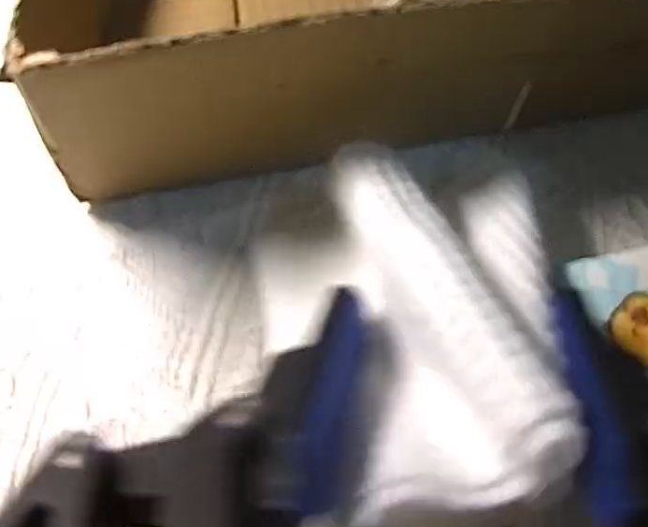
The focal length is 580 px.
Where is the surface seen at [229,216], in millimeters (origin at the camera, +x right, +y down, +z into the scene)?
(-29, -14, 174)

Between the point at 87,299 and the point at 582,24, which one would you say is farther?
the point at 87,299

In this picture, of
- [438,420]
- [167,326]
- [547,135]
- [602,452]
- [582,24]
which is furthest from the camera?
[547,135]

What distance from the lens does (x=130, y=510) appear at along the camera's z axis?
0.08 metres

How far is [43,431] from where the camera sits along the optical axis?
0.14m

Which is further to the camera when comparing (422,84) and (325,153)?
(325,153)

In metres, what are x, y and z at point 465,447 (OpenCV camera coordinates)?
(0.025, 0.035, 0.101)

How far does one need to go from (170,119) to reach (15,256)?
0.07 m

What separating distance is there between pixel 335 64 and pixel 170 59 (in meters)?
0.04

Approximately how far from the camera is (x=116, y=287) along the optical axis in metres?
0.16

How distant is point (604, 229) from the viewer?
0.17 metres

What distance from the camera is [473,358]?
0.11m

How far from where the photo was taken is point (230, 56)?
125mm

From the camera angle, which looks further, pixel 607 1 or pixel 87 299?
pixel 87 299

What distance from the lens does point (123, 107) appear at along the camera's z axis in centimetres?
13.5

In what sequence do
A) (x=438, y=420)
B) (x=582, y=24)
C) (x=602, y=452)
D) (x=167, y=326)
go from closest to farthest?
1. (x=602, y=452)
2. (x=438, y=420)
3. (x=582, y=24)
4. (x=167, y=326)

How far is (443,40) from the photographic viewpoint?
0.434 ft

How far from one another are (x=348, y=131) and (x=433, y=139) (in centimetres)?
3.2

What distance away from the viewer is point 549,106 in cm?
17.4

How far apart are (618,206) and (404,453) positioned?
11.7 cm

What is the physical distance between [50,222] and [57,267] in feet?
0.06

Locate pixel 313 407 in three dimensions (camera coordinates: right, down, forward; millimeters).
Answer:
(-2, 22, 87)

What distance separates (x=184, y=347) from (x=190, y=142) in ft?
0.18
